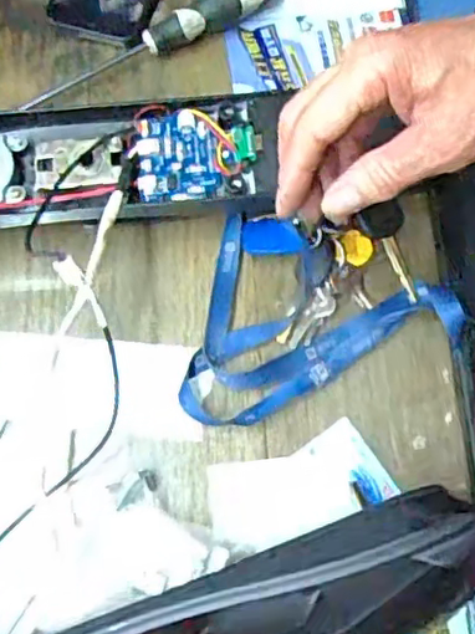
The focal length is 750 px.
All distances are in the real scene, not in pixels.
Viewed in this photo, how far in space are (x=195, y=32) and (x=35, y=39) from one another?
12.6 centimetres

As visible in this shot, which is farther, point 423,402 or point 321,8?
point 321,8

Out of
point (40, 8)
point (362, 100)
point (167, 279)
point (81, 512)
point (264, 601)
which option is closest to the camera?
point (362, 100)

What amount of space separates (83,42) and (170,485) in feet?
1.05

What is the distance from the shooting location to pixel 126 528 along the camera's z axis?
44.7cm

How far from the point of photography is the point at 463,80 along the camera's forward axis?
1.009 ft

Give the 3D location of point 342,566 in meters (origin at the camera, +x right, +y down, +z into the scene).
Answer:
(0.049, 0.116, 0.377)

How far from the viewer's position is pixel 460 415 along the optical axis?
481 mm

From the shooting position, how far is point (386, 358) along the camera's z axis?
48.9 cm

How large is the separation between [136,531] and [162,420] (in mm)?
65

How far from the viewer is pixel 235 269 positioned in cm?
49.2

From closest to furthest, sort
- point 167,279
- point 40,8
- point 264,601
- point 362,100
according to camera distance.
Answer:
point 362,100
point 264,601
point 167,279
point 40,8

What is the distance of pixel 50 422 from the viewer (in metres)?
0.47

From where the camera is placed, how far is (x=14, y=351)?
48.1 cm

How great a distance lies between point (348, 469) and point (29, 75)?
359 mm

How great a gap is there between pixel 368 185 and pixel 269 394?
0.18 m

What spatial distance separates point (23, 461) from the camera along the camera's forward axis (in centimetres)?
46.7

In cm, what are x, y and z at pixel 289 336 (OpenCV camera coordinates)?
(3.3, 1.1, 48.3)

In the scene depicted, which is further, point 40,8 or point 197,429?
point 40,8

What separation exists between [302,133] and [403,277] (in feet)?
0.60

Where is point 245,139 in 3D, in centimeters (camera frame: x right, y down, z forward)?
(0.5, -11.0, 45.4)

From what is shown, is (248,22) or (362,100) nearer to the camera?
(362,100)

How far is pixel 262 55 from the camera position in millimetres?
548
